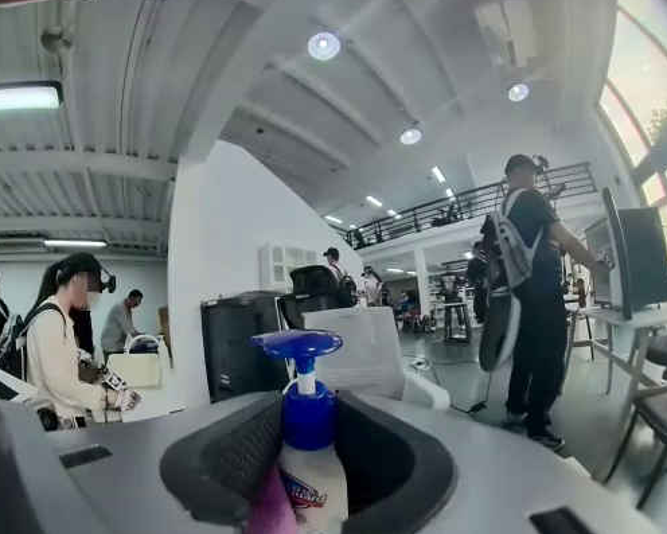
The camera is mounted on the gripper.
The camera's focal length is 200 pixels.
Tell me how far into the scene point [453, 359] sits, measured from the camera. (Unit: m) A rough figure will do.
2.52 meters.

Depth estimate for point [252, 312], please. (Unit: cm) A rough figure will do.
129 centimeters.

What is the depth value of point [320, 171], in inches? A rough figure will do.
257 inches.

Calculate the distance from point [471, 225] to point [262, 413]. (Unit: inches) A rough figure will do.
227 inches.

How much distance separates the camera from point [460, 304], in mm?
3809 millimeters.

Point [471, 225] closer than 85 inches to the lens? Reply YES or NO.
NO.

